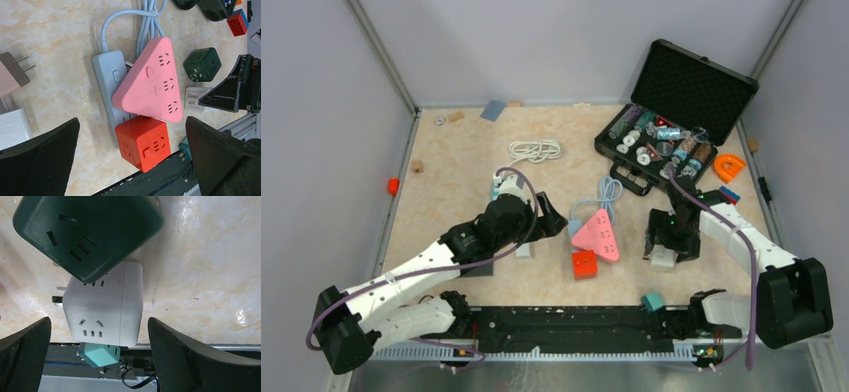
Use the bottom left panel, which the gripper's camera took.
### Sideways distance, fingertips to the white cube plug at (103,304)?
3 mm right, approximately.

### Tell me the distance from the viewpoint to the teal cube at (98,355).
About 235 mm.

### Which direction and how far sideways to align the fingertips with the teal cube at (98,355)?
Around 4 mm left.

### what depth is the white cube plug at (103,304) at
Roughly 119 mm.

